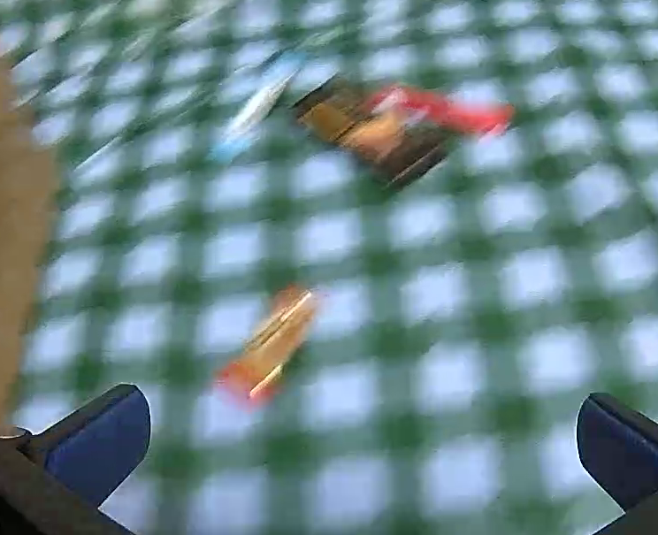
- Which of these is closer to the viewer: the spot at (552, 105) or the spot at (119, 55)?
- the spot at (552, 105)
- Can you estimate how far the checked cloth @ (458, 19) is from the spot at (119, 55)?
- 322 mm
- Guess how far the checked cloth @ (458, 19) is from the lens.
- 547 mm
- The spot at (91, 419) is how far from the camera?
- 111 mm
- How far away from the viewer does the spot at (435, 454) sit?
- 309 mm
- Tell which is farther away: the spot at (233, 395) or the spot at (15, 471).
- the spot at (233, 395)
